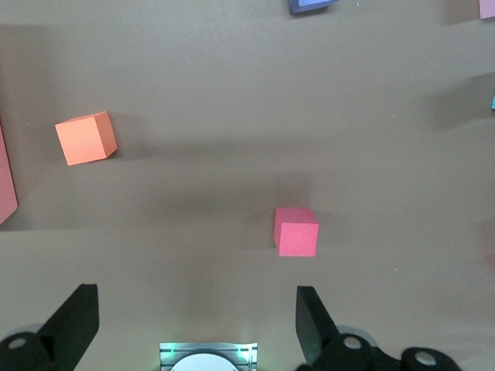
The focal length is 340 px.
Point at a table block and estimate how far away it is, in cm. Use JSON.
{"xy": [297, 227], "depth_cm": 52.7}
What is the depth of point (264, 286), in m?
0.63
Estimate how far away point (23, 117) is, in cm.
53.9
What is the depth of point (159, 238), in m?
0.60
